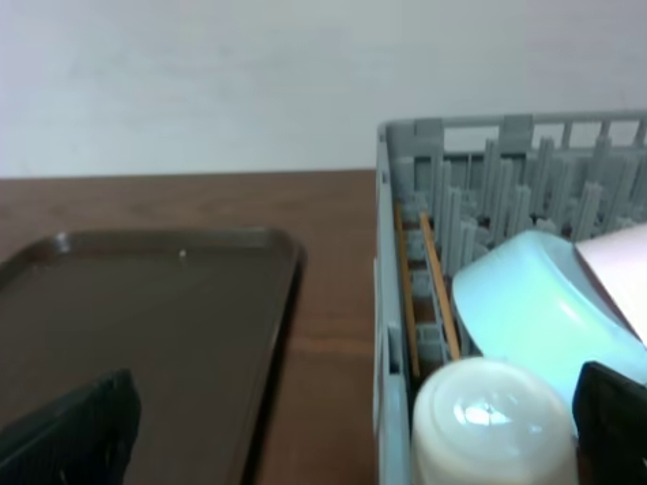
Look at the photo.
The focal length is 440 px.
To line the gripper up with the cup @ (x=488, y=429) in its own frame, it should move 2.0 inches right and 2.3 inches down.
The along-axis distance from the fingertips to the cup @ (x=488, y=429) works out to 1.8 inches.
